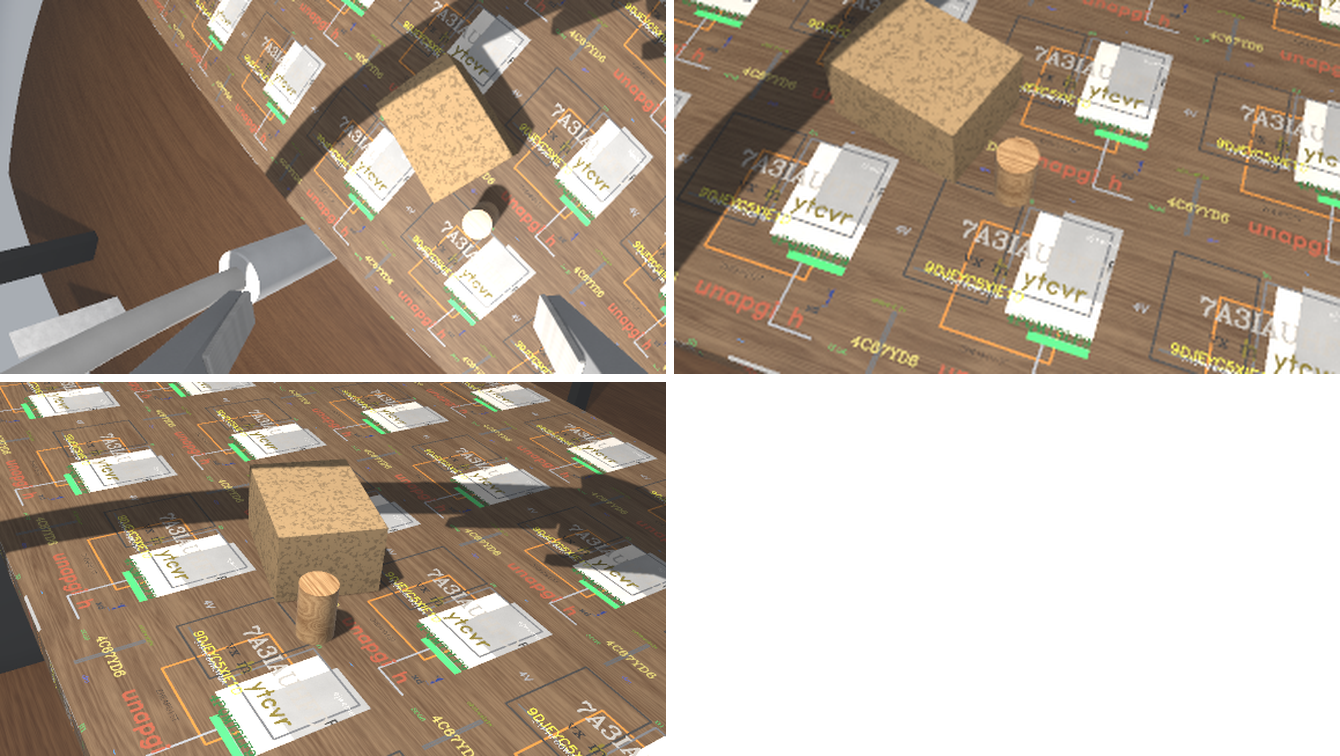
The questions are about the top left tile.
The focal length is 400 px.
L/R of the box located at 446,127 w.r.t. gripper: right
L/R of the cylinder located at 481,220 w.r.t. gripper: right
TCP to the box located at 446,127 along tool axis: 26.0 centimeters
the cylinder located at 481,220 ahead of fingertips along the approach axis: 25.1 centimeters
